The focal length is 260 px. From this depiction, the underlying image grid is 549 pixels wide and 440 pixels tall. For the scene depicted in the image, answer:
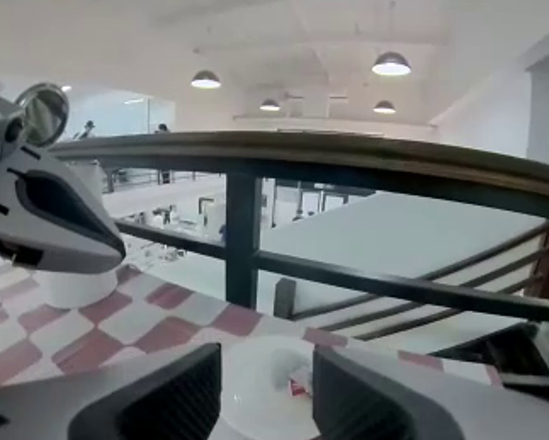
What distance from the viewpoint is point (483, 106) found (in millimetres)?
2700

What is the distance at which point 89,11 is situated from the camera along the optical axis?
112.73 inches

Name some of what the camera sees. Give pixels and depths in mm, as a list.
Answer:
- tea bag (299, 386): 249 mm
- saucer (264, 403): 234 mm

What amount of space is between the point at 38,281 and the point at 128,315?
0.253 meters

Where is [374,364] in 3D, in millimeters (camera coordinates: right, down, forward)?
(34, 48, 76)

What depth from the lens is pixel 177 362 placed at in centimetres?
7.8

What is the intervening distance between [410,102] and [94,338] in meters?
6.475

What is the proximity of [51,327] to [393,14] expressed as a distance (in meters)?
5.070

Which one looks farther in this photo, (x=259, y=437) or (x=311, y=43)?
(x=311, y=43)

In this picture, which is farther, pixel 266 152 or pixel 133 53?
pixel 133 53

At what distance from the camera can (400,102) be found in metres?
5.187

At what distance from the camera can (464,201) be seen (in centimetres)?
32.2

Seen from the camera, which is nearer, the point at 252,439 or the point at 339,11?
the point at 252,439

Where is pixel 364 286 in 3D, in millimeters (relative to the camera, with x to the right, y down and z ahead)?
(152, 111, 411)

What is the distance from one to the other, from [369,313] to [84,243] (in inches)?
83.84

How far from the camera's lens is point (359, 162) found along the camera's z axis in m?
0.354

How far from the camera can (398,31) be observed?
12.043 ft

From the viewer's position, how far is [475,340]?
1.547 metres
